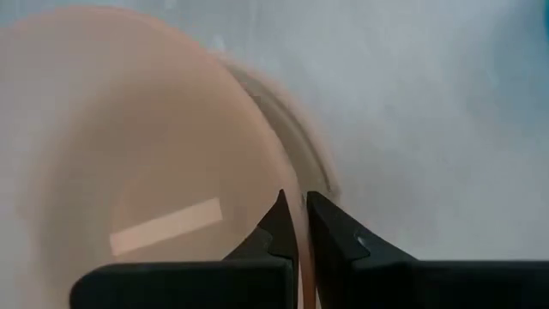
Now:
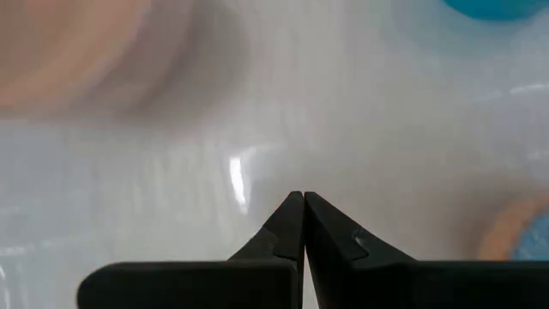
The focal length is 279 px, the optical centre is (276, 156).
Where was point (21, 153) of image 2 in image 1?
out of view
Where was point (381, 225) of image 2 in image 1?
out of view
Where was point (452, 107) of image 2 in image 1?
out of view
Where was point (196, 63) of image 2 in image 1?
hidden
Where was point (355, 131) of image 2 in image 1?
out of view
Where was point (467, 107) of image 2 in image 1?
out of view
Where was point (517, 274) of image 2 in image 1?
on the gripper
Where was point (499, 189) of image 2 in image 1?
out of view
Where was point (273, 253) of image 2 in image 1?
on the gripper
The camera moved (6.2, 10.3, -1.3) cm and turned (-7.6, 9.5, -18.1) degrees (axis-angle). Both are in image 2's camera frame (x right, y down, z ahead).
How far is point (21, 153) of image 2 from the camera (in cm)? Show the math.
In image 1: out of view, so can't triangulate
Estimated depth: about 21.6 cm
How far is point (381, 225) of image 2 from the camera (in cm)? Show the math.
In image 1: out of view, so can't triangulate
Estimated depth: about 18.3 cm
